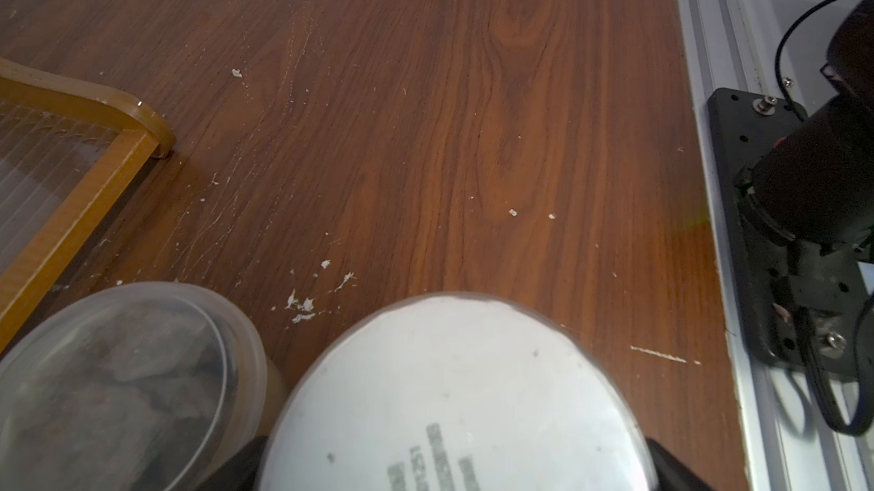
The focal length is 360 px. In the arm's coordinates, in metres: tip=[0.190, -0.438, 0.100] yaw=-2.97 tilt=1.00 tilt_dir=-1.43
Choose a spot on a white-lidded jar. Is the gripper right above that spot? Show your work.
White-lidded jar: pixel (452, 419)
Spot straight below the gripper: (448, 435)
Offset right in the picture: about -0.001 m
Offset up in the picture: about 0.001 m
Picture right, in the arm's axes = (cos(yaw), sin(yaw)) = (cos(-2.97), sin(-2.97)) = (-0.985, -0.171)
Picture up, in the arm's axes = (-sin(yaw), cos(yaw)) = (0.171, -0.985)
Move = offset right * picture right + offset up * picture up = -0.001 * (-0.985, -0.171) + 0.001 * (0.171, -0.985) = (0.001, -0.001) m
Target = tip + move = (0.190, -0.438) + (0.001, -0.001) = (0.191, -0.439) m
Length of the move = sqrt(0.001^2 + (-0.001)^2) = 0.001 m
Lined up (within 0.02 m)? 0.001 < 0.02, so yes
